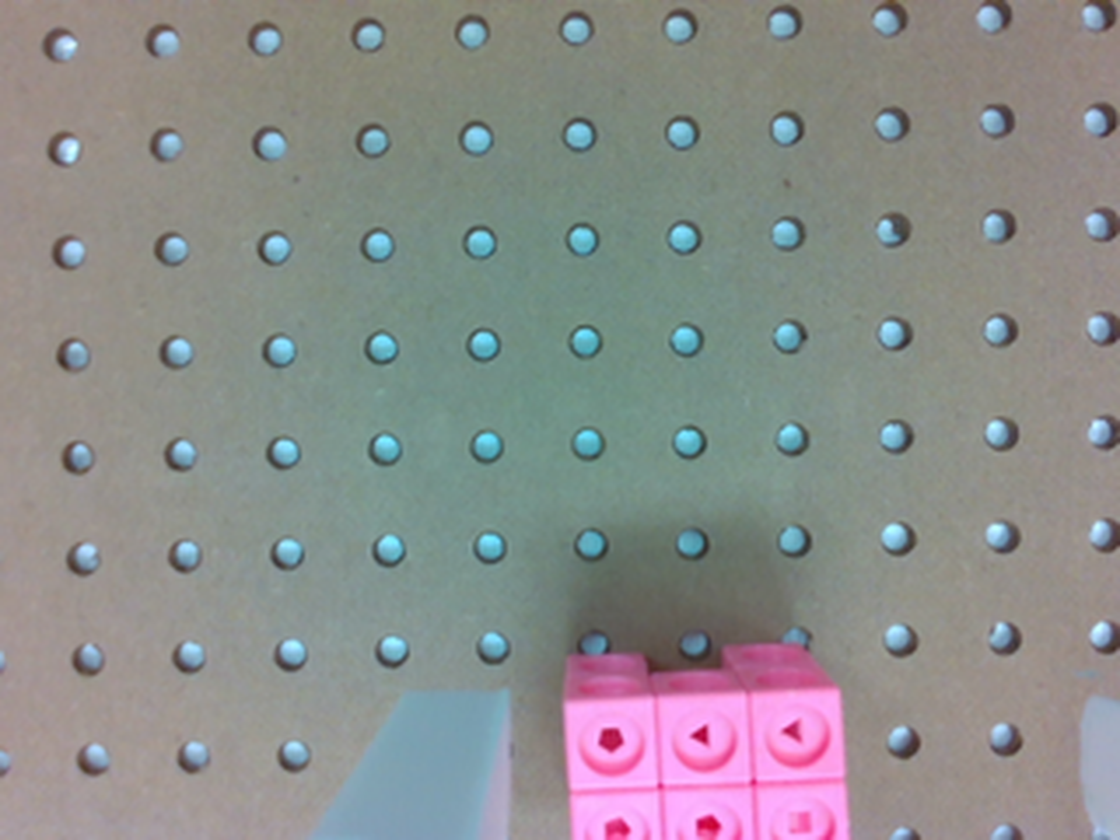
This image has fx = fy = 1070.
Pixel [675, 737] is 38 mm above the table.
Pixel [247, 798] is 0 mm above the table.
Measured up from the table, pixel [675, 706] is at 39 mm.
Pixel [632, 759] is 38 mm above the table.
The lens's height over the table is 266 mm.
